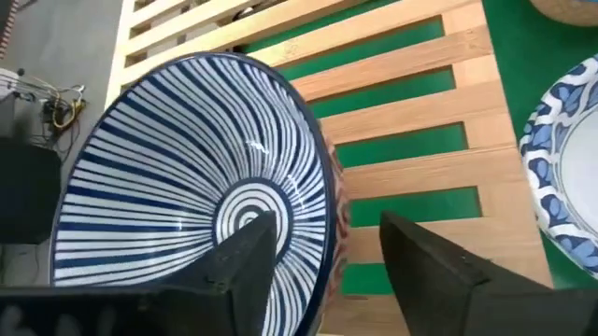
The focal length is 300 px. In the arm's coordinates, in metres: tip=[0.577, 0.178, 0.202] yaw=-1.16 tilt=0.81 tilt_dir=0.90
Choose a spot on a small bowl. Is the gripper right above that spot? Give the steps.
Small bowl: at (198, 177)
Where the gripper would land: (346, 231)
Offset right in the picture ~ -0.064 m
Offset up in the picture ~ 0.026 m
Picture right, in the arm's axes = (cos(yaw), sin(yaw)) = (cos(-1.16), sin(-1.16)) = (0.399, -0.917)
Picture up, in the arm's axes = (-sin(yaw), cos(yaw)) = (0.917, 0.399)
Move = offset right * picture right + offset up * picture up = -0.064 * (0.399, -0.917) + 0.026 * (0.917, 0.399) = (-0.002, 0.069) m
Target = tip + move = (0.577, 0.178) + (-0.002, 0.069) = (0.575, 0.247) m
Distance to move = sqrt((-0.002)**2 + 0.069**2) = 0.069 m
Lined up (within 0.02 m)? 0.069 >= 0.02, so no
